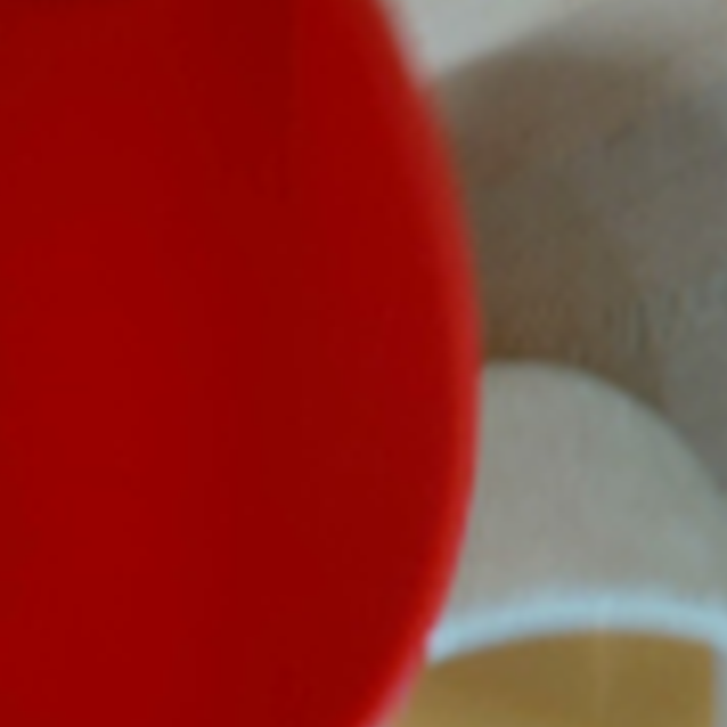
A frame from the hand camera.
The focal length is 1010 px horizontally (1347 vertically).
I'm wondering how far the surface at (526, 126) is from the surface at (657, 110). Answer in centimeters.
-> 2.0 cm
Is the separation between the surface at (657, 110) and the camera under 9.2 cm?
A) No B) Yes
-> A) No
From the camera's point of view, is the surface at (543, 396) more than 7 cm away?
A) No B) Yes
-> B) Yes
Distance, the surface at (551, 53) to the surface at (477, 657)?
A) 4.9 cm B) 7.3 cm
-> B) 7.3 cm
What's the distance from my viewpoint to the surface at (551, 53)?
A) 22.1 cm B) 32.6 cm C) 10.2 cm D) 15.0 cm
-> D) 15.0 cm
